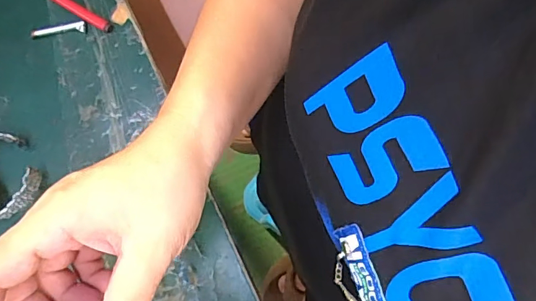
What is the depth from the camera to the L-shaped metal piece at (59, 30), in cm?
33.9
